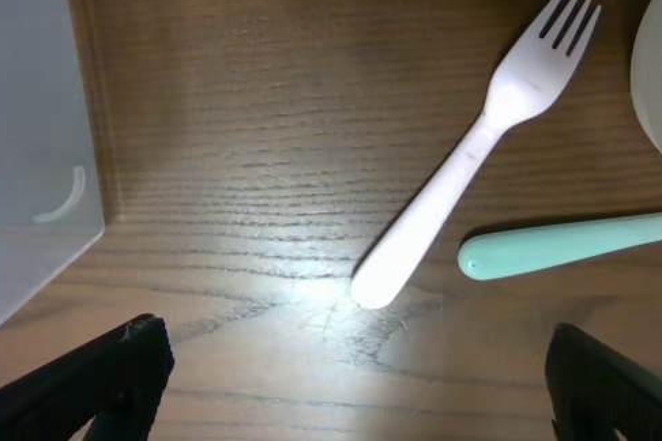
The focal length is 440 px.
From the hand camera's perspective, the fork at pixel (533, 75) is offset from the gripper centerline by 4.3 centimeters up.
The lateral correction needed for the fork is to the right.
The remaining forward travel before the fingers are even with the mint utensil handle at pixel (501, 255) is 9.8 centimeters.
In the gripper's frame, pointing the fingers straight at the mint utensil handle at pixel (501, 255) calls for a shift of 6.7 centimeters right and 3.7 centimeters down.
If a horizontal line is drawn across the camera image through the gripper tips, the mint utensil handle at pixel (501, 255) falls above it.
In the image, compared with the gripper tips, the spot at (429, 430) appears lower.
